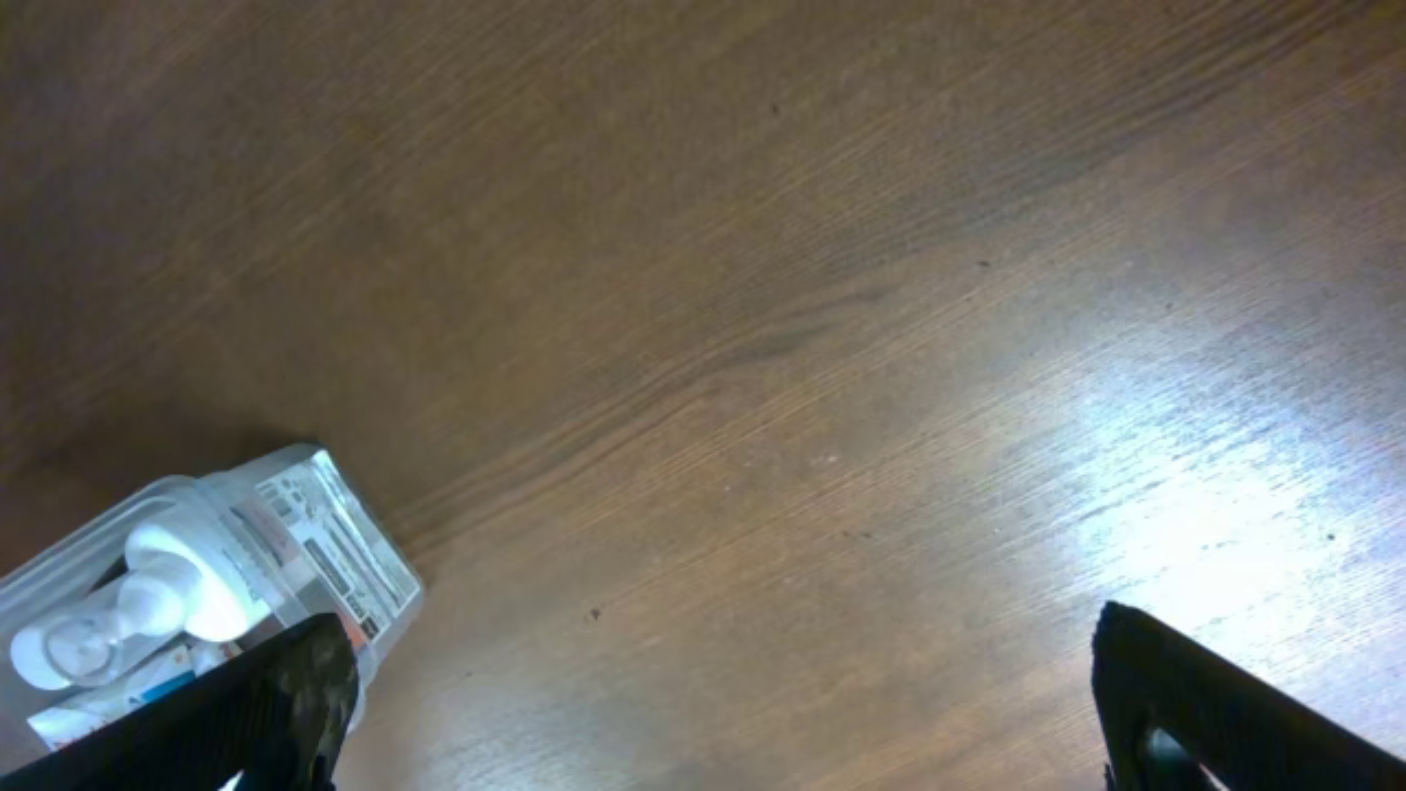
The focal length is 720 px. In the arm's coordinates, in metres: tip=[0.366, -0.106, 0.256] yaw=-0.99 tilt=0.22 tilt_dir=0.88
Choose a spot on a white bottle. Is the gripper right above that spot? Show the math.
White bottle: at (187, 585)
Spot straight below the gripper: (736, 349)
Gap right in the picture ≈ -0.219 m
Gap up in the picture ≈ -0.084 m
Picture right, in the arm's axes = (cos(yaw), sin(yaw)) = (cos(-0.99), sin(-0.99)) = (0.549, -0.836)
Picture up, in the arm's axes = (-sin(yaw), cos(yaw)) = (0.836, 0.549)
Move = gap right × picture right + gap up × picture up = -0.219 × (0.549, -0.836) + (-0.084) × (0.836, 0.549) = (-0.190, 0.137) m
Target = tip + move = (0.366, -0.106) + (-0.190, 0.137) = (0.176, 0.031) m
Distance to move = √((-0.190)² + 0.137²) = 0.234 m
Lined up (within 0.02 m)? 0.234 ≥ 0.02, so no
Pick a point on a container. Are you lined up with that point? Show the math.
Container: at (310, 548)
Spot straight below the gripper: (736, 349)
Gap right in the picture ≈ -0.199 m
Gap up in the picture ≈ -0.090 m
Picture right, in the arm's axes = (cos(yaw), sin(yaw)) = (cos(-0.99), sin(-0.99)) = (0.549, -0.836)
Picture up, in the arm's axes = (-sin(yaw), cos(yaw)) = (0.836, 0.549)
Move = gap right × picture right + gap up × picture up = -0.199 × (0.549, -0.836) + (-0.090) × (0.836, 0.549) = (-0.184, 0.117) m
Target = tip + move = (0.366, -0.106) + (-0.184, 0.117) = (0.182, 0.011) m
Distance to move = √((-0.184)² + 0.117²) = 0.218 m
Lined up (within 0.02 m)? 0.218 ≥ 0.02, so no
